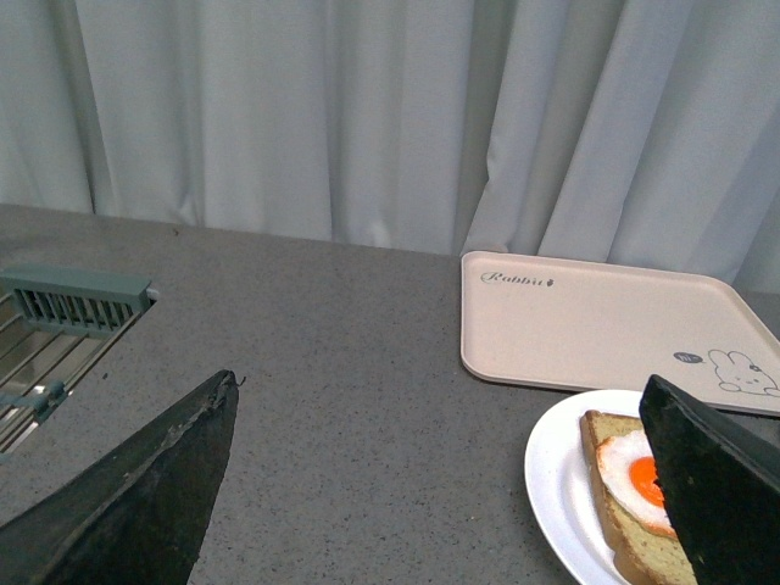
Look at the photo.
<question>Which direction should the gripper move sideways to line up with the egg?
a. right
b. left</question>
<answer>a. right</answer>
<question>From the camera's view, does the gripper sit left or right of the plate near x=556, y=468?
a. right
b. left</question>
<answer>b. left</answer>
